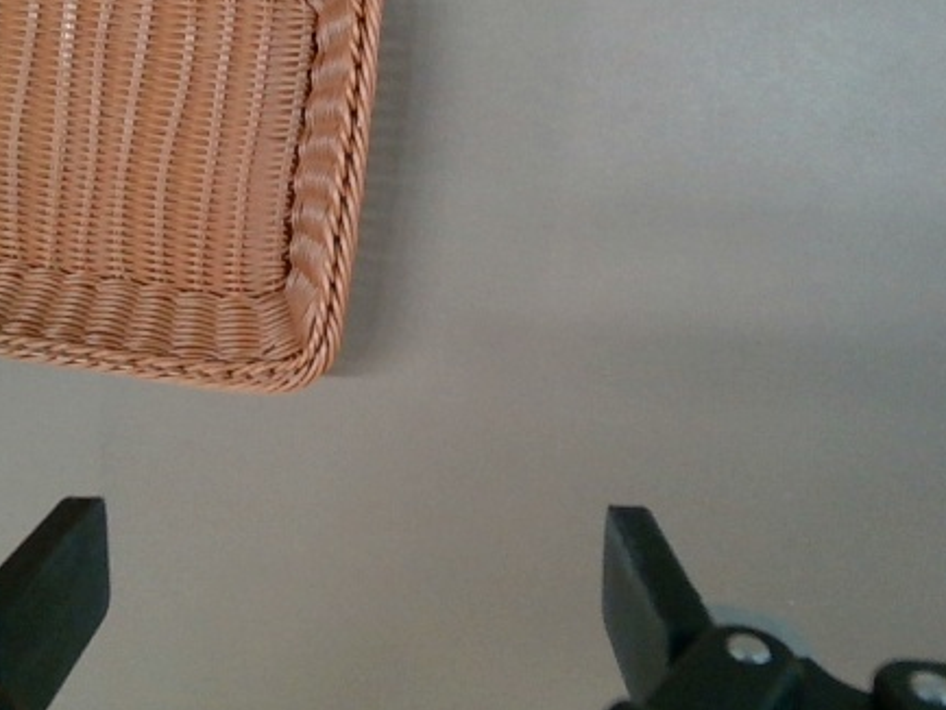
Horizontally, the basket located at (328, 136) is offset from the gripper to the left.
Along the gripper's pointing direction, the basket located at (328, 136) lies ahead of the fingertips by 285 millimeters.
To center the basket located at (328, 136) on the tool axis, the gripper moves 33 millimeters left and 87 millimeters up.
